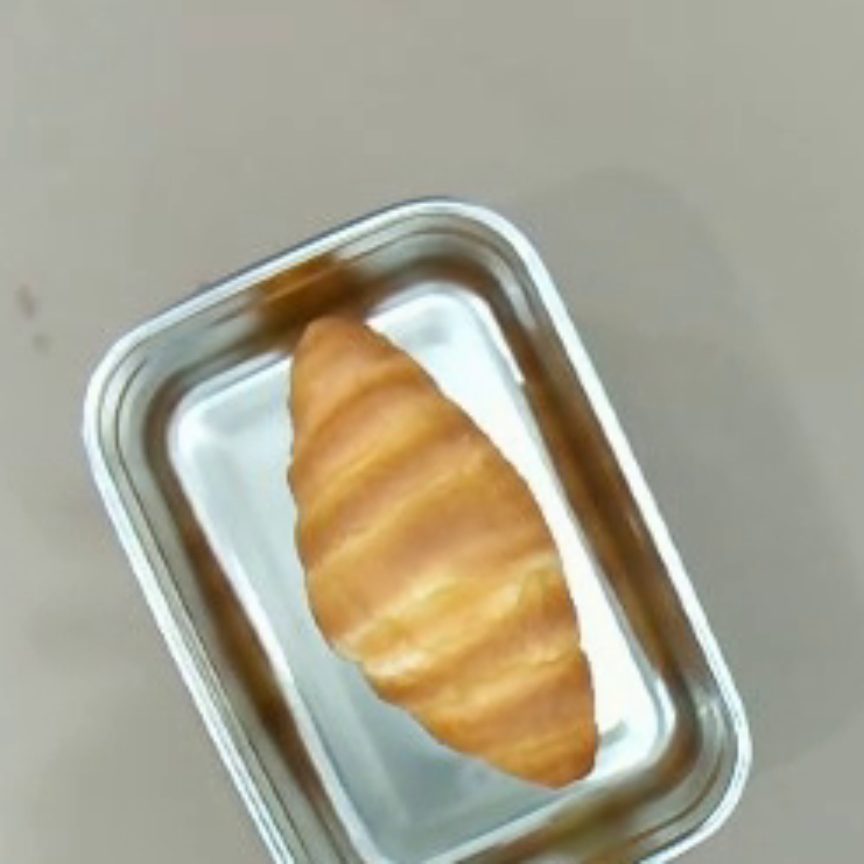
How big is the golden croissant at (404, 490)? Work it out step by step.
Actual size ~ 13.1 cm
Endpoints: (348, 321), (496, 766)
Size in the image = sqrt((496 - 348)**2 + (766 - 321)**2) = 469 px
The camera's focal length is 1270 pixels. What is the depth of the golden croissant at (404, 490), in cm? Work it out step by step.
Distance = focal length * actual size / size in the image = 1270 * 13.1 / 469 = 35.5 cm
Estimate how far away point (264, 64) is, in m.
0.354
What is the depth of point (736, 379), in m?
0.376
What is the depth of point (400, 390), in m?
0.337
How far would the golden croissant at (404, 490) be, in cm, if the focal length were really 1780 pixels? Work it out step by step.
Distance = focal length * actual size / size in the image = 1780 * 13.1 / 469 = 49.7 cm
